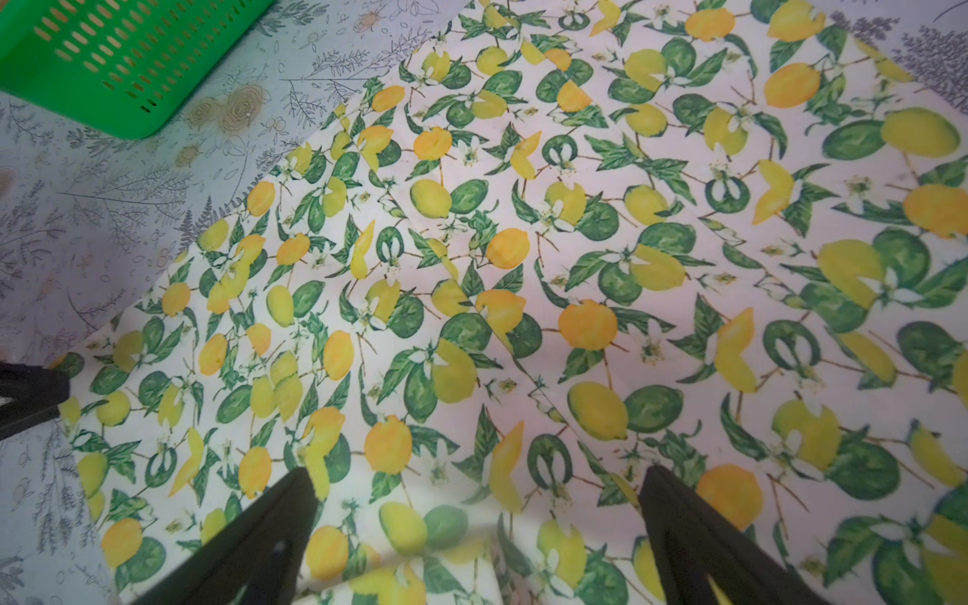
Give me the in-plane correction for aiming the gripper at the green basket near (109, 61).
Left: 10.2in, up: 4.7in
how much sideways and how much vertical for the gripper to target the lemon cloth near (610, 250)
Right: 2.6in, up: 1.2in
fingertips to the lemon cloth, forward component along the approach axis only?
~4.1in
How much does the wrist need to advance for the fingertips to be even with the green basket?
~8.4in
